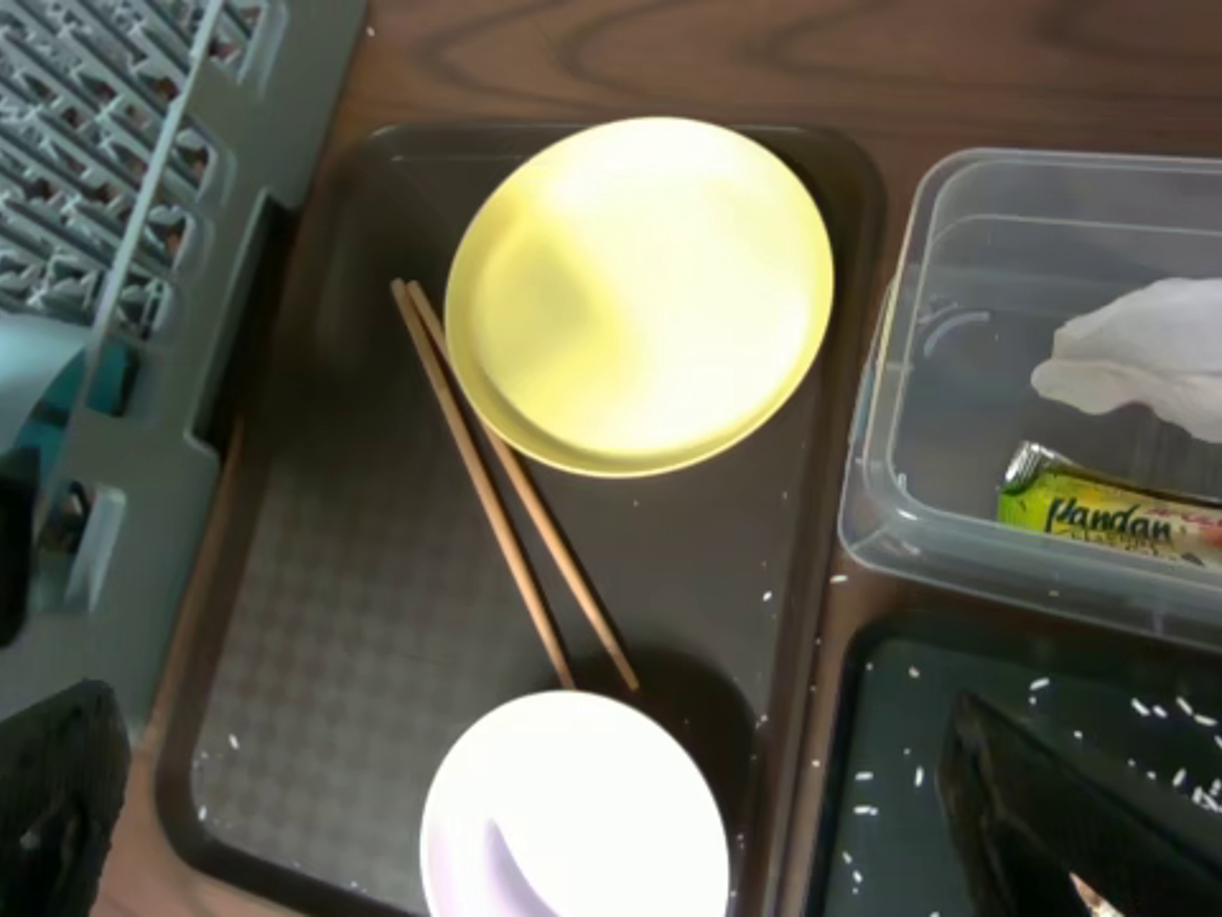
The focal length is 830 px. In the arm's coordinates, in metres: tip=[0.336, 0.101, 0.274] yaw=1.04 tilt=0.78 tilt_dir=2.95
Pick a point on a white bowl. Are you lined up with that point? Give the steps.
White bowl: at (571, 824)
Going straight down, the gripper lands at: (728, 721)
Error right in the image ≈ -0.066 m
Error up in the image ≈ -0.042 m
Image right, in the arm's axes = (cos(yaw), sin(yaw)) = (cos(1.04), sin(1.04)) = (0.506, 0.862)
Image up, in the arm's axes = (-sin(yaw), cos(yaw)) = (-0.862, 0.506)
Move = error right · image right + error up · image up = -0.066 · (0.506, 0.862) + (-0.042) · (-0.862, 0.506) = (0.003, -0.078) m
Goal = tip + move = (0.336, 0.101) + (0.003, -0.078) = (0.339, 0.023) m
Distance to move = √(0.003² + (-0.078)²) = 0.078 m
Lined up (within 0.02 m)? 0.078 ≥ 0.02, so no
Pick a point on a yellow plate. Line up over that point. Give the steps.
Yellow plate: at (640, 294)
Going straight down, the gripper lands at: (728, 721)
Error right in the image ≈ -0.030 m
Error up in the image ≈ 0.201 m
Image right, in the arm's axes = (cos(yaw), sin(yaw)) = (cos(1.04), sin(1.04)) = (0.506, 0.862)
Image up, in the arm's axes = (-sin(yaw), cos(yaw)) = (-0.862, 0.506)
Move = error right · image right + error up · image up = -0.030 · (0.506, 0.862) + 0.201 · (-0.862, 0.506) = (-0.188, 0.076) m
Goal = tip + move = (0.336, 0.101) + (-0.188, 0.076) = (0.148, 0.177) m
Distance to move = √((-0.188)² + 0.076²) = 0.203 m
Lined up to begin with (within 0.02 m)? 0.203 ≥ 0.02, so no
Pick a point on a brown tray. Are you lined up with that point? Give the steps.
Brown tray: at (367, 648)
Going straight down, the gripper lands at: (728, 721)
Error right in the image ≈ -0.171 m
Error up in the image ≈ 0.032 m
Image right, in the arm's axes = (cos(yaw), sin(yaw)) = (cos(1.04), sin(1.04)) = (0.506, 0.862)
Image up, in the arm's axes = (-sin(yaw), cos(yaw)) = (-0.862, 0.506)
Move = error right · image right + error up · image up = -0.171 · (0.506, 0.862) + 0.032 · (-0.862, 0.506) = (-0.114, -0.131) m
Goal = tip + move = (0.336, 0.101) + (-0.114, -0.131) = (0.222, -0.030) m
Distance to move = √((-0.114)² + (-0.131)²) = 0.174 m
Lined up (within 0.02 m)? 0.174 ≥ 0.02, so no
